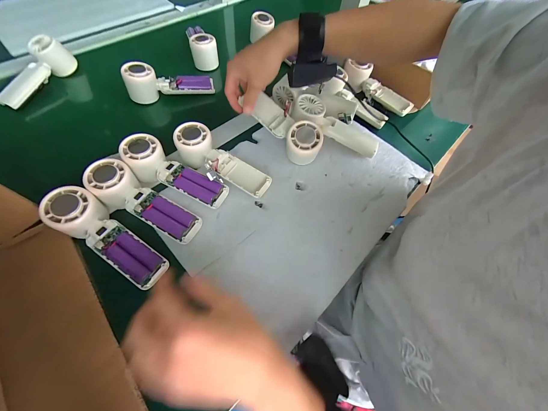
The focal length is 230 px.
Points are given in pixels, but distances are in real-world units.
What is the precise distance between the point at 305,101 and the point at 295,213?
0.193 m

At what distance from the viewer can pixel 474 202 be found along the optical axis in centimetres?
23.1

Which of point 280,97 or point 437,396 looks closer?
point 437,396

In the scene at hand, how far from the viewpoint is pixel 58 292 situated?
28.4 centimetres

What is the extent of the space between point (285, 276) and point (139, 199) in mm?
226

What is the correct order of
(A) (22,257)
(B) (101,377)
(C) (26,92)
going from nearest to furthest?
(B) (101,377), (A) (22,257), (C) (26,92)

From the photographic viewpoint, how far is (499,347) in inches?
5.74

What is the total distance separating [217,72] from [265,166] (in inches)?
12.24

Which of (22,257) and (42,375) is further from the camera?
(22,257)

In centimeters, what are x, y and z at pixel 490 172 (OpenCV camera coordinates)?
(20.9, -3.2, 22.2)

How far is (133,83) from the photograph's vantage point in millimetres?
428

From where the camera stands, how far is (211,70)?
0.528 m

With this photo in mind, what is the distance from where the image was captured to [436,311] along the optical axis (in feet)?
0.635

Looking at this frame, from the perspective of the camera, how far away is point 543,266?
0.147 meters

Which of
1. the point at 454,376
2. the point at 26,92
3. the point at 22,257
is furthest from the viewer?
the point at 26,92

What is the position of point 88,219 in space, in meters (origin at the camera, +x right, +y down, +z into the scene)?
(-0.235, 0.018, 0.292)

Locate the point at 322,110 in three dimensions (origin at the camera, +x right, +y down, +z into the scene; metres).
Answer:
(0.083, -0.162, 0.393)

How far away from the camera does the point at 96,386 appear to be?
235mm

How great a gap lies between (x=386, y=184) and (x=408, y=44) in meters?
0.195

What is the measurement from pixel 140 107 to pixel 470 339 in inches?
23.63

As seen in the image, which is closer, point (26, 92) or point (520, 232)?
point (520, 232)

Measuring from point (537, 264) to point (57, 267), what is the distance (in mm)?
476

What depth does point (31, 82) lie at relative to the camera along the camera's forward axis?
439 mm
